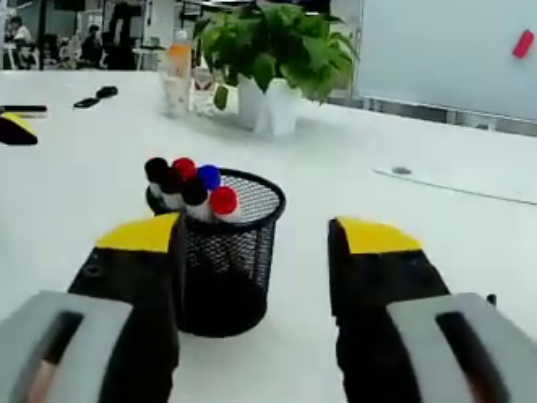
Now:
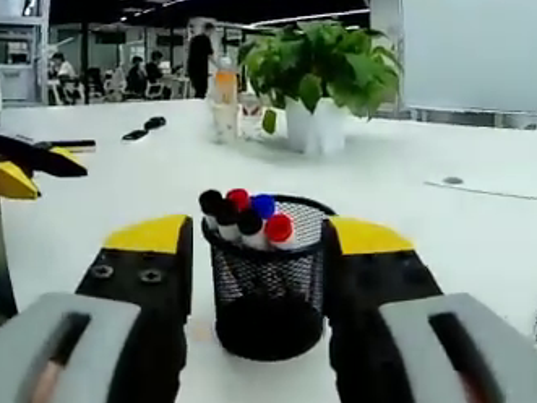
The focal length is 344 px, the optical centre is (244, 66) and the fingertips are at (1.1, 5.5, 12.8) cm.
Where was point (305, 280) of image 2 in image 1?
[250, 256]
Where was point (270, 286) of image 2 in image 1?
[213, 260]
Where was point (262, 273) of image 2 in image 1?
[205, 246]
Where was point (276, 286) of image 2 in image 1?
[220, 260]
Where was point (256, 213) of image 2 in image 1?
[201, 183]
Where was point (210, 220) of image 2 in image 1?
[154, 187]
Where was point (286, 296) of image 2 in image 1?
[229, 270]
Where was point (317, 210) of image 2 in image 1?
[263, 187]
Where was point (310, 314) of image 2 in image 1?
[254, 290]
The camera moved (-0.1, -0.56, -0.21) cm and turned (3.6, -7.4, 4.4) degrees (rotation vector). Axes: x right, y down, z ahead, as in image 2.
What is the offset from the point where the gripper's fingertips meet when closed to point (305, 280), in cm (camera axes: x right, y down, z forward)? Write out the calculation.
Match in image 1: (250, 256)
Lens distortion: too large to triangulate
Estimated depth ≈ 16.8 cm
Right of the camera ≈ 3.5 cm
Down from the camera ≈ 12.4 cm
From the fingertips = (right, down, depth) − fingertips = (3.5, 12.4, 16.8) − (1.1, 5.5, 12.8) = (2.4, 6.9, 4.0) cm
Between the fingers? no
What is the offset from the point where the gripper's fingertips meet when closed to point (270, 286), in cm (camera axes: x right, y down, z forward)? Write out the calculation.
Match in image 1: (213, 260)
Lens distortion: too large to triangulate
Estimated depth ≈ 16.6 cm
Right of the camera ≈ 1.5 cm
Down from the camera ≈ 12.6 cm
From the fingertips = (right, down, depth) − fingertips = (1.5, 12.6, 16.6) − (1.1, 5.5, 12.8) = (0.4, 7.1, 3.8) cm
Between the fingers? no
